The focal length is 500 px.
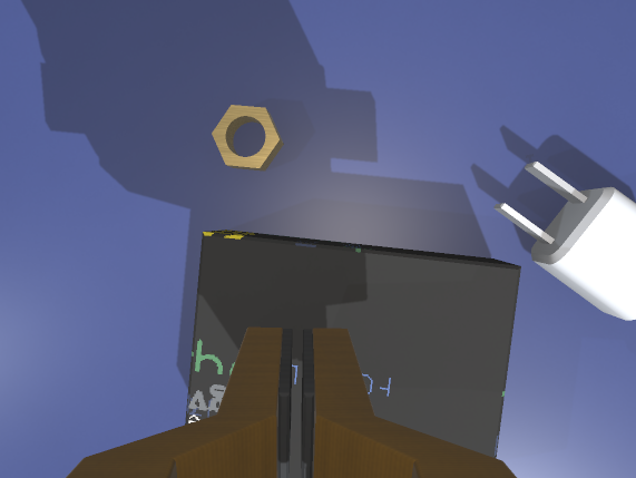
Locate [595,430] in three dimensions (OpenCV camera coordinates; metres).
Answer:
(0.077, 0.053, 0.138)

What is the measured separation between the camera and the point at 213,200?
14.3 cm

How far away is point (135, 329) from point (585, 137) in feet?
0.450

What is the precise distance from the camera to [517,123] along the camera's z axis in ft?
0.449

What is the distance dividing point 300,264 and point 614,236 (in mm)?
73

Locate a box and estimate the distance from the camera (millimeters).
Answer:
(391, 315), 117 millimeters

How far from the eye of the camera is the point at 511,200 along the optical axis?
0.452 feet

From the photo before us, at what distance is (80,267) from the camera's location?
0.147 m

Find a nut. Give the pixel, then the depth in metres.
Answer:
[231, 128], 0.137 metres

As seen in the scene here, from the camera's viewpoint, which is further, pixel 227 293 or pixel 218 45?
pixel 218 45

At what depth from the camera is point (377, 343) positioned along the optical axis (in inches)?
4.61

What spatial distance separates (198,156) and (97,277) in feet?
0.154

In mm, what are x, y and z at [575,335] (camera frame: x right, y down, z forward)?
(71, 27, 138)

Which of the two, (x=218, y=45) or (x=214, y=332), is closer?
(x=214, y=332)

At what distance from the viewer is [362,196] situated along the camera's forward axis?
0.140 metres

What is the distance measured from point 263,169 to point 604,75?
0.095 m

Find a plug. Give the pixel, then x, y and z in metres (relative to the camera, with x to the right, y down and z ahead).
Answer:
[600,247], at (0.066, 0.002, 0.117)

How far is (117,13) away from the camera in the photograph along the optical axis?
14.3 cm

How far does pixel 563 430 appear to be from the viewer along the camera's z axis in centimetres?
13.9
